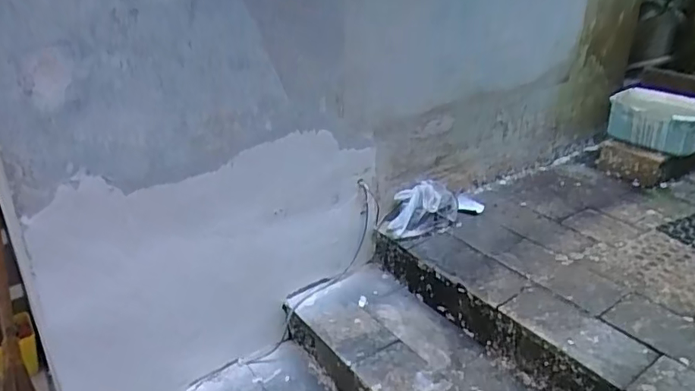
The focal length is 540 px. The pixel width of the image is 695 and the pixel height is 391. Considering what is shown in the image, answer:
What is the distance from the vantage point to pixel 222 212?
1.355 m

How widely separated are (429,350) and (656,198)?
1.156 m

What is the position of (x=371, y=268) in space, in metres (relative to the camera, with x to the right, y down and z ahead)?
(0.075, 0.229, 1.714)

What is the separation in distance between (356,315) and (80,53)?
3.154 ft

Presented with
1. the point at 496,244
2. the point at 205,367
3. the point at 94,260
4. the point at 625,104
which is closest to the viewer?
the point at 94,260

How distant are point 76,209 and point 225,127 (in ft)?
1.142

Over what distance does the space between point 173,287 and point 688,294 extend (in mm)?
1327

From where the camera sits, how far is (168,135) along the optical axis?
3.637 feet

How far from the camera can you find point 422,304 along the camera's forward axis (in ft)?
5.133

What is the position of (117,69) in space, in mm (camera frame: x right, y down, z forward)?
(-428, -234, 1003)

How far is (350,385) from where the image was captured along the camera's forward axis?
1.380 meters

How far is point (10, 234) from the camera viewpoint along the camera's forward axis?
1.863m

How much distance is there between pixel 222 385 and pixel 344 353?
13.57 inches

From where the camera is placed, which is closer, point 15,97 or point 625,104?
point 15,97

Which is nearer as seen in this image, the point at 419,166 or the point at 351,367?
the point at 351,367

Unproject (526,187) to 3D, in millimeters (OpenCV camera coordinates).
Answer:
(695, -32, 2125)

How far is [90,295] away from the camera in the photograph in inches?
45.47

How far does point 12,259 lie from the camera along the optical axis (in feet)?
6.262

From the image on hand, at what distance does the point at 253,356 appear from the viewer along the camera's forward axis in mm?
1539

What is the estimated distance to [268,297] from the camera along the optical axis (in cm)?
155.8

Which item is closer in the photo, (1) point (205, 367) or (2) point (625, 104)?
(1) point (205, 367)

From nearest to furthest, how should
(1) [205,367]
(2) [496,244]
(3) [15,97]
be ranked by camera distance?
(3) [15,97] < (1) [205,367] < (2) [496,244]

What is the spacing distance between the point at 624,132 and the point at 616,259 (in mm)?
926
